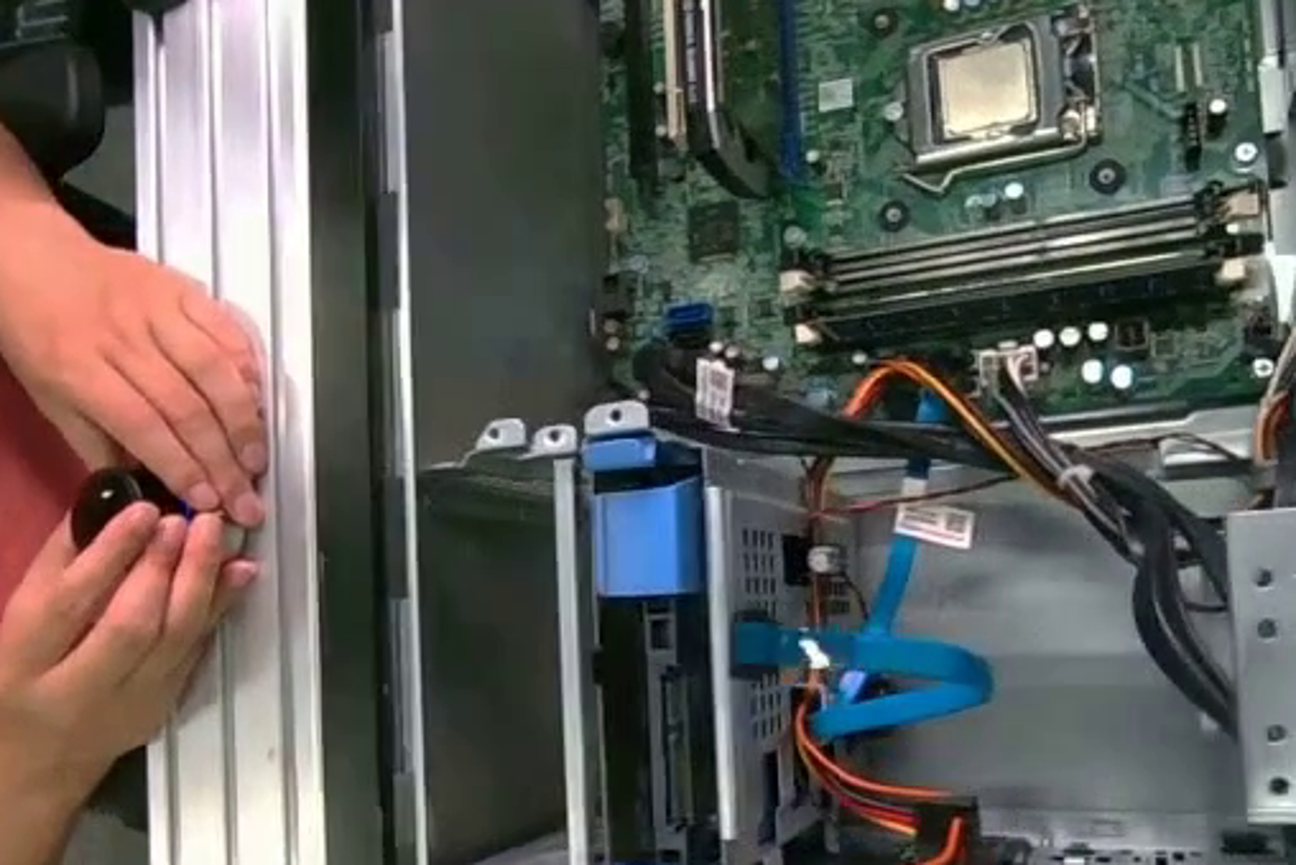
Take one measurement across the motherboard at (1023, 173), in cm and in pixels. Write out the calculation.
Real span ≈ 24.9 cm
Edges: (608, 173), (1266, 173)
Span in pixels = 1266 − 608 = 658 px
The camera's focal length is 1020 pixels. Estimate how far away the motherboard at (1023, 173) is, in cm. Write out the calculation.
Depth = focal length × real span / span in pixels = 1020 × 24.9 / 658 = 38.6 cm
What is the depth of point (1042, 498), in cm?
37.2
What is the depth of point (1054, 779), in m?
0.366
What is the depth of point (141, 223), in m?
0.546
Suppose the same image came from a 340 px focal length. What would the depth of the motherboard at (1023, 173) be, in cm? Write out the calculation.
Depth = focal length × real span / span in pixels = 340 × 24.9 / 658 = 12.9 cm
